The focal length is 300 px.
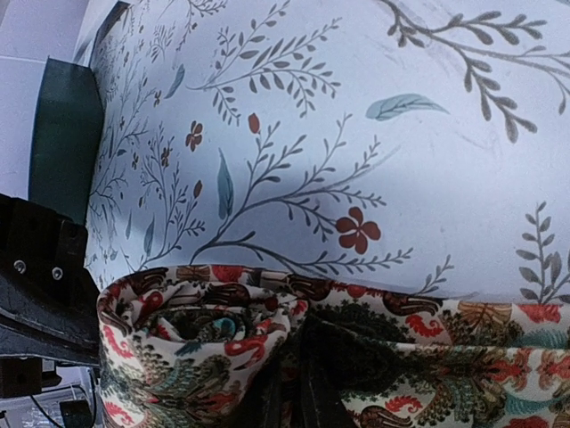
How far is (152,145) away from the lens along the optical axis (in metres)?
0.191

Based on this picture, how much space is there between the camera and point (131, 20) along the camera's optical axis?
0.265 m

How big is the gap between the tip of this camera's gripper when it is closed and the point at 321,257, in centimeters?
3.9

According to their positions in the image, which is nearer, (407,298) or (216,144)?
(407,298)

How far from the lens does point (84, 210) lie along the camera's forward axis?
0.345 meters

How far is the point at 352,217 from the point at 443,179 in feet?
0.098

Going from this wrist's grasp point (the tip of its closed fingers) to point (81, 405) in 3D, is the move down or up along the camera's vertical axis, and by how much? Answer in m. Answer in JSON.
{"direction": "down", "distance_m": 0.476}

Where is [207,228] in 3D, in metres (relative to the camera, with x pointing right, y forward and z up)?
(-0.038, 0.143, -0.008)

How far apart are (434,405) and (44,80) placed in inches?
17.36

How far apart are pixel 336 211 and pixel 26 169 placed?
2.324 ft

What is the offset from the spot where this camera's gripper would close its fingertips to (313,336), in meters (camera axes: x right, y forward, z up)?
(0.007, -0.002, 0.012)

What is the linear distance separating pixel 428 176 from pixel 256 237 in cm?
7.0

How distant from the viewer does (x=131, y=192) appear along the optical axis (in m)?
0.219

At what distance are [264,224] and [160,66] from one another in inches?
6.18

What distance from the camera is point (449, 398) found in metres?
0.065

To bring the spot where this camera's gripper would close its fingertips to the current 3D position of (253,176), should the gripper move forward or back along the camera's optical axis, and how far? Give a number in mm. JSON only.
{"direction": "forward", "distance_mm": 27}

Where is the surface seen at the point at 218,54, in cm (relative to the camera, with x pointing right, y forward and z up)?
(-3.5, 14.0, 8.1)

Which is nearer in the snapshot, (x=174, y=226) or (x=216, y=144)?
(x=216, y=144)

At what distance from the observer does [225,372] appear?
0.061 m

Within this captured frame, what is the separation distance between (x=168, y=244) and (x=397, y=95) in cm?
14.8

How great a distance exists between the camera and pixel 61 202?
0.309m

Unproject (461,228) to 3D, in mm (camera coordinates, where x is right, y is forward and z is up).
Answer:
(45, 69, -4)

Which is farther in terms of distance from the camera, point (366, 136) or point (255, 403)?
point (366, 136)

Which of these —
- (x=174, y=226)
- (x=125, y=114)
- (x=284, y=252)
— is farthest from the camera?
(x=125, y=114)

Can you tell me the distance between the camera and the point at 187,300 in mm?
100

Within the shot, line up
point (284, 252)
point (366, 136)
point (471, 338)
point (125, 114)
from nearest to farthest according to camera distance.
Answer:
point (471, 338) < point (366, 136) < point (284, 252) < point (125, 114)

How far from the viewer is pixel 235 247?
128mm
